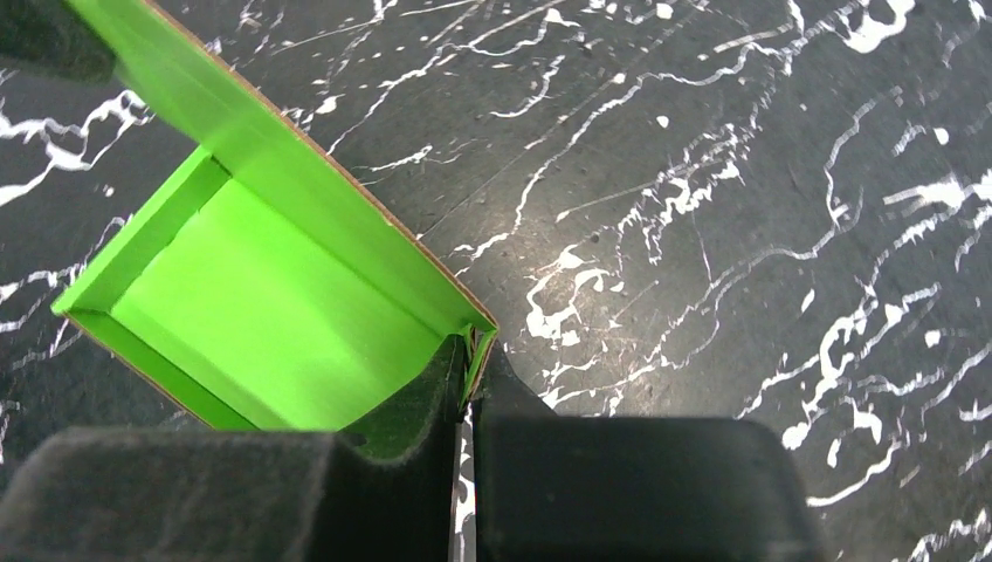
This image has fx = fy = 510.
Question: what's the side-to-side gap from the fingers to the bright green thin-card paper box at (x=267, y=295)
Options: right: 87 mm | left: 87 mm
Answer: left: 87 mm

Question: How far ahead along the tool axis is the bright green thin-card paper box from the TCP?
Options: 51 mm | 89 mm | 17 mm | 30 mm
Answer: 51 mm

